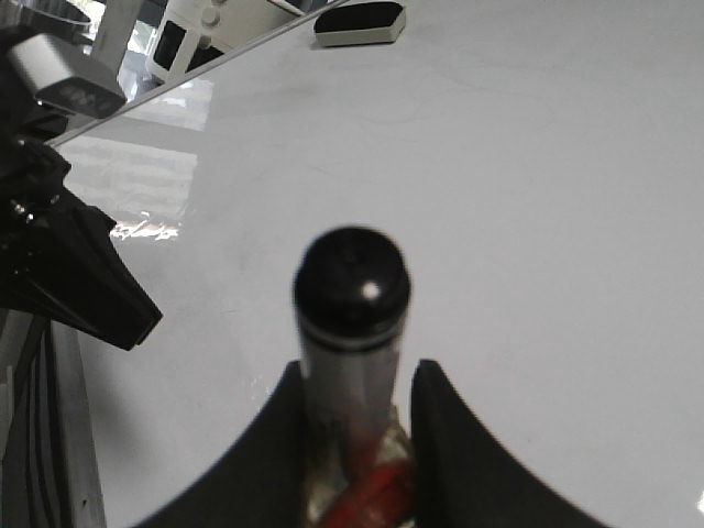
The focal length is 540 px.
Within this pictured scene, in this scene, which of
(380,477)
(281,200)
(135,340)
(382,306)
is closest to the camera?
(382,306)

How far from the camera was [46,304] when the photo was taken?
27.6cm

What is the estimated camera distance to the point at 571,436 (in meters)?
0.30

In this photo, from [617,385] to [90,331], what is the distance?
0.29 m

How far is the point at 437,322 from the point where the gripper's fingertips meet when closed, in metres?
0.26

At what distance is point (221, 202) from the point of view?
0.53 meters

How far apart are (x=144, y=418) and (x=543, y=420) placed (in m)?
0.27

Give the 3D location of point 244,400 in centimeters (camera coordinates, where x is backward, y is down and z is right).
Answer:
(-37.5, 10.3, -7.8)

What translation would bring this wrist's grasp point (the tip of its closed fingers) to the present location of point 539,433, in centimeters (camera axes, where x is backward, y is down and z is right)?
(-18.9, 7.1, 10.3)

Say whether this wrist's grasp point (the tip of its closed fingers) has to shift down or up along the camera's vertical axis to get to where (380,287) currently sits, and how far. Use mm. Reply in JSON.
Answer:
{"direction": "up", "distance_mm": 27}

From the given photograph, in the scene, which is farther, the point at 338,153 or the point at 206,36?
the point at 206,36

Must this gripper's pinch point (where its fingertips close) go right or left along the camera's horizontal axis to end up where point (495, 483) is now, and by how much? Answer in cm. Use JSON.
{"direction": "right", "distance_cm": 1.7}

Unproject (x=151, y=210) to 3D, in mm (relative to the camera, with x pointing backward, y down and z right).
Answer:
(-562, -44, -213)

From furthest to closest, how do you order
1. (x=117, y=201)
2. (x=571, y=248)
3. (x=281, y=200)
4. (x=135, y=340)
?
(x=117, y=201) > (x=281, y=200) > (x=571, y=248) > (x=135, y=340)

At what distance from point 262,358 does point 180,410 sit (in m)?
0.07

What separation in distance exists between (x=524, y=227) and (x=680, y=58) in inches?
9.42

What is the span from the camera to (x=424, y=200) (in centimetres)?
45.4

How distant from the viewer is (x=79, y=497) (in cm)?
35.7

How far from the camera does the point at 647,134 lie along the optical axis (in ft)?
1.41

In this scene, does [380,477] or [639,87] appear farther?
[639,87]

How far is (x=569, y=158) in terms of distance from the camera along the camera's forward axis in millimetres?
438

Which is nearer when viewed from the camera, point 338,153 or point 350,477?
point 350,477

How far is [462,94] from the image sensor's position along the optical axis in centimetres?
54.1

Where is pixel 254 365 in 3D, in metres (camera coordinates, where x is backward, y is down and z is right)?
(-0.392, 0.082, -0.074)

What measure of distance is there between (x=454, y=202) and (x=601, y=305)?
0.469 feet

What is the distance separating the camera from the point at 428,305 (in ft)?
1.26

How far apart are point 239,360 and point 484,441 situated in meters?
0.34
